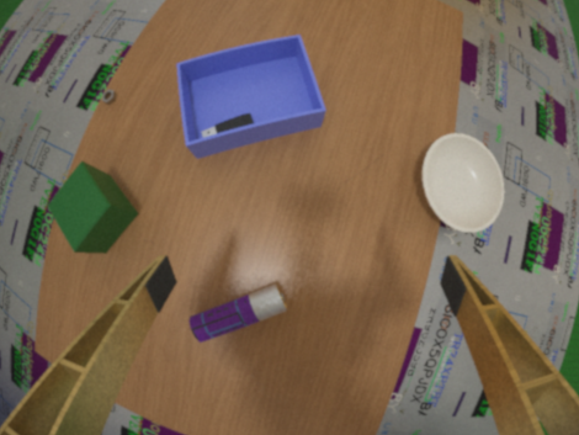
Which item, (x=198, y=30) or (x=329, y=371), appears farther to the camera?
(x=198, y=30)

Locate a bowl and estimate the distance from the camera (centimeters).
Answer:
[462, 182], 22.7 centimeters

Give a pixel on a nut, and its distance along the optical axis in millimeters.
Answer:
[109,94], 232 millimeters

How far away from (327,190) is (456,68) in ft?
0.65

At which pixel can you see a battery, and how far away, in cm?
(238, 313), 19.5 cm

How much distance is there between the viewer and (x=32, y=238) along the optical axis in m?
0.22

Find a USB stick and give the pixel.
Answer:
[229,125]

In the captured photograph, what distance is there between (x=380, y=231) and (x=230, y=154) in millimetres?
133

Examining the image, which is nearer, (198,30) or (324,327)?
(324,327)

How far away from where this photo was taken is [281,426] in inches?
8.03

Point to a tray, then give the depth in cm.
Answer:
[250, 90], 23.3 cm

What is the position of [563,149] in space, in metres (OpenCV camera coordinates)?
(0.331, -0.081, 0.240)

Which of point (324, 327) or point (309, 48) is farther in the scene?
point (309, 48)

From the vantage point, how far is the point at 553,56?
26.0cm

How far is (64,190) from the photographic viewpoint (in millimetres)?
177

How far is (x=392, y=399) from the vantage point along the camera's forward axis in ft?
0.68

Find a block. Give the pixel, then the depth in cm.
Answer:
[91, 210], 17.6 cm

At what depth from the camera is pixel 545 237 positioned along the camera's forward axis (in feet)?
0.74

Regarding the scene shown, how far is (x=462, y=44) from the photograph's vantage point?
251 millimetres

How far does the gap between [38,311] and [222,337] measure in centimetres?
19.7

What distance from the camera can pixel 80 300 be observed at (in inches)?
8.37

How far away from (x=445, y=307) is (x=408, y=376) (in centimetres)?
6.8

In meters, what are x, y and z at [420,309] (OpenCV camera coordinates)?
(0.106, 0.078, 0.218)
